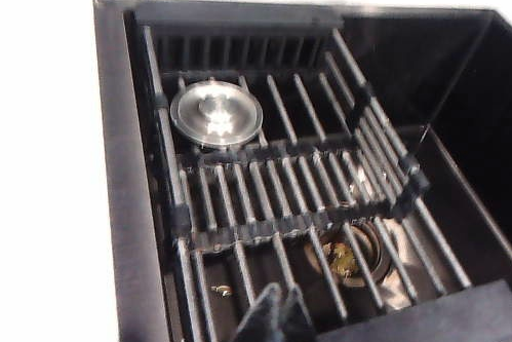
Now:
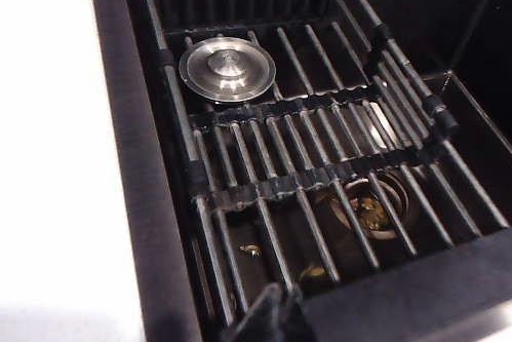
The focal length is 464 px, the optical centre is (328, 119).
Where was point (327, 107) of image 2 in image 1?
[309, 156]
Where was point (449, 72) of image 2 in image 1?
[427, 125]
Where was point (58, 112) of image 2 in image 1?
[54, 148]
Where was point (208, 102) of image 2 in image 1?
[195, 144]
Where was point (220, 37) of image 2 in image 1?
[212, 81]
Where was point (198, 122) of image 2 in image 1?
[184, 162]
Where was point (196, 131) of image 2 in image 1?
[181, 172]
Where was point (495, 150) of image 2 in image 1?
[465, 206]
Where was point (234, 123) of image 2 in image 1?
[218, 166]
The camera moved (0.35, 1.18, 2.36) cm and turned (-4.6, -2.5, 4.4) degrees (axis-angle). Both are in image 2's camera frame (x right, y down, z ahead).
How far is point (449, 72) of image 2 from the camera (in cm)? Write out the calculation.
Match in image 1: (427, 125)
Lens distortion: small
Corrected for the turn = (427, 125) rotated by (4.6, 2.5, -4.4) degrees = (447, 79)
Disparity in y = 79 - 72 = 7 px, too small to triangulate
Depth ≈ 70.5 cm
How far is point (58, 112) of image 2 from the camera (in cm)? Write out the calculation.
Match in image 1: (54, 148)
Lens distortion: small
Corrected for the turn = (54, 148) rotated by (4.6, 2.5, -4.4) degrees = (83, 130)
Disparity in x = 83 - 58 = 25 px
Pixels from centre = 83 - 328 = -245 px
Depth = (focal length · move right - pixels from centre · move ahead) / disparity = (464 · 0.35 - (-245) · 2.36) / 25 = (162.4 - (-578.2)) / 25 = 740.6 / 25 = 29.6 cm
